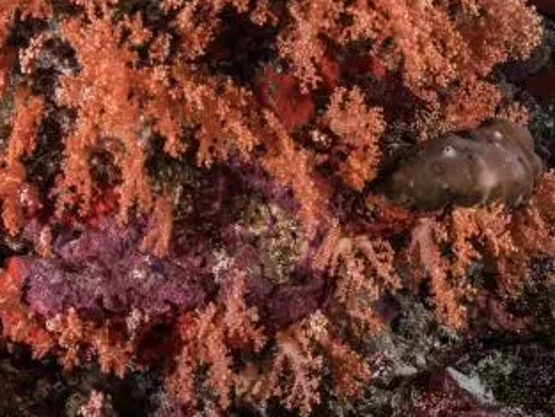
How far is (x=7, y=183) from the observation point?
3.44 meters

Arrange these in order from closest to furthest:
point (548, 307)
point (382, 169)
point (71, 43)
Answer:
point (71, 43) → point (382, 169) → point (548, 307)

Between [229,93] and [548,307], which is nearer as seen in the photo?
[229,93]

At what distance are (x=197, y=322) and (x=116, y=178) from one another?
91 centimetres

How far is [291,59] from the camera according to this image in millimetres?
3234

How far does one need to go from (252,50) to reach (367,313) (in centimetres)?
162

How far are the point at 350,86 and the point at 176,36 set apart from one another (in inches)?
39.8

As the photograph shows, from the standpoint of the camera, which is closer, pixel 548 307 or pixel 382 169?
pixel 382 169

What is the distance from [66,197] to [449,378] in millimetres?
2467

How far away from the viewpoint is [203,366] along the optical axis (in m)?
3.83

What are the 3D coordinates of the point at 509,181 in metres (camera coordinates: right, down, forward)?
(1.21, -0.16, 3.59)

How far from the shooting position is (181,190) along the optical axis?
3.55 meters

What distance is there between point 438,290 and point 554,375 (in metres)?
1.02

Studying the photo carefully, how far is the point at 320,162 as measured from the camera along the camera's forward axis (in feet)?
11.6

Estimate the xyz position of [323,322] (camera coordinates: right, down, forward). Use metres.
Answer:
(0.24, 0.60, 3.82)

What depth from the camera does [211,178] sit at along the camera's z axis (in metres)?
3.59

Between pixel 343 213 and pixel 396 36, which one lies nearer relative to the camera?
pixel 396 36

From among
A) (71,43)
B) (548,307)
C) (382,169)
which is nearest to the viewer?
(71,43)

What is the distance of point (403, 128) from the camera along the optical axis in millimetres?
3787

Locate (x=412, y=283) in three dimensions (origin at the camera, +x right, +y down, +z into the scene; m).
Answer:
(0.78, 0.41, 4.09)

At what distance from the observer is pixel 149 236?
3477 mm

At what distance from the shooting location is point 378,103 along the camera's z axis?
3.72 m

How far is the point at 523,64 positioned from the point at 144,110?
12.6 ft
